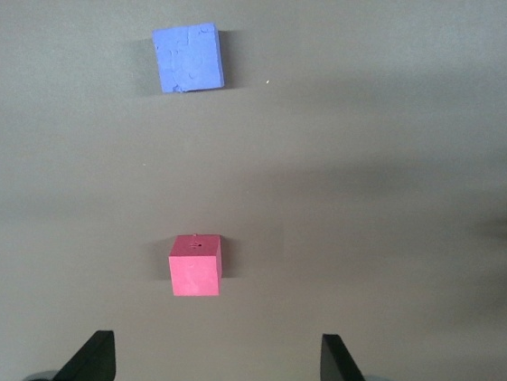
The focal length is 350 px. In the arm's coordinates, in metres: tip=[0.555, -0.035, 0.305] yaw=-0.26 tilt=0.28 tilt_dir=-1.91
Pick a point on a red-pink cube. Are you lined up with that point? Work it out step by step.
Red-pink cube: pixel (193, 266)
Where the gripper would land: (237, 183)
Offset right in the image ≈ -0.054 m
Offset up in the image ≈ -0.092 m
Image right, in the arm's axes = (cos(yaw), sin(yaw)) = (cos(-0.26), sin(-0.26)) = (0.966, -0.257)
Image up, in the arm's axes = (-sin(yaw), cos(yaw)) = (0.257, 0.966)
Move = offset right · image right + offset up · image up = -0.054 · (0.966, -0.257) + (-0.092) · (0.257, 0.966) = (-0.076, -0.075) m
New position = tip + move = (0.555, -0.035) + (-0.076, -0.075) = (0.479, -0.110) m
Distance to move = √((-0.076)² + (-0.075)²) = 0.107 m
Lined up (within 0.02 m)? 0.107 ≥ 0.02, so no
